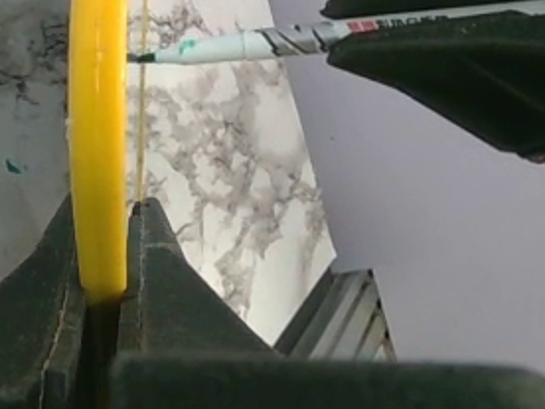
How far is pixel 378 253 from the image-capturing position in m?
0.707

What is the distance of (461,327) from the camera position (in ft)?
2.324

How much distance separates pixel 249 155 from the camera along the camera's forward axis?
516 millimetres

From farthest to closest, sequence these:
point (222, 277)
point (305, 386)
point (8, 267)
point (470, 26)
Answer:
point (222, 277), point (8, 267), point (470, 26), point (305, 386)

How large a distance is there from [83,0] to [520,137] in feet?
0.715

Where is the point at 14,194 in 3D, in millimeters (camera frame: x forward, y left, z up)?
(277, 95, 3)

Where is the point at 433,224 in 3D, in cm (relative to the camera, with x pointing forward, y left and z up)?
(68.6, -13.3, -1.5)

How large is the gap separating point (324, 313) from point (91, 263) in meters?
0.519

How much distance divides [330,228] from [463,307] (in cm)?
12.7

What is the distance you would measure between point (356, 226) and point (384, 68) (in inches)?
18.29

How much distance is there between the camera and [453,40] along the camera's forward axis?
22.9 cm

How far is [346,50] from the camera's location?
9.26 inches

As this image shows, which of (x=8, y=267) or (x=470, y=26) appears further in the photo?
(x=8, y=267)

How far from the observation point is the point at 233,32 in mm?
528

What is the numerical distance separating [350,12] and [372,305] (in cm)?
49.3

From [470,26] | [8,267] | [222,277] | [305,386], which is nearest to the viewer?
[305,386]

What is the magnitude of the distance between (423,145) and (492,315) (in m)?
0.156

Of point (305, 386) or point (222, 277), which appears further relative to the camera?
point (222, 277)

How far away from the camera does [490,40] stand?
227 millimetres

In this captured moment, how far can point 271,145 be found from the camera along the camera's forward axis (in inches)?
21.97

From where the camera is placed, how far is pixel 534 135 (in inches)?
10.53

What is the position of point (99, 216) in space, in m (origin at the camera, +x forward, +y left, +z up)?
(0.086, 0.019, -0.001)
